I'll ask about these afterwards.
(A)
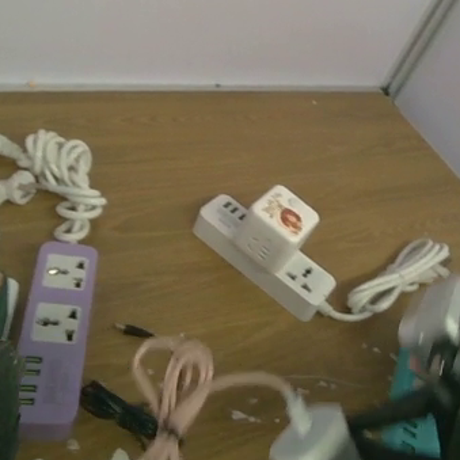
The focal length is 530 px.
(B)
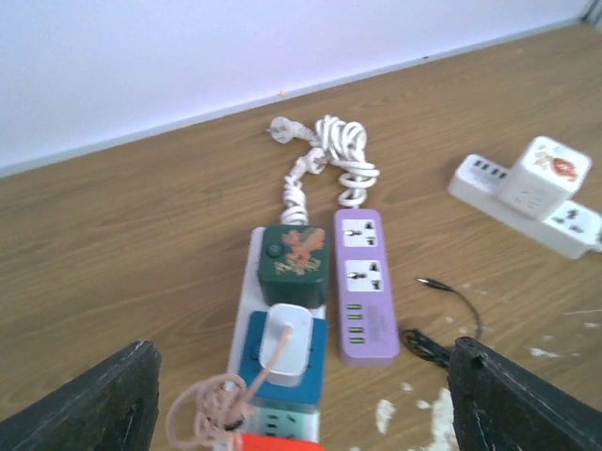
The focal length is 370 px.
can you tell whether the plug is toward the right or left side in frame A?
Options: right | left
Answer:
right
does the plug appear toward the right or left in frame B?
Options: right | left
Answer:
right
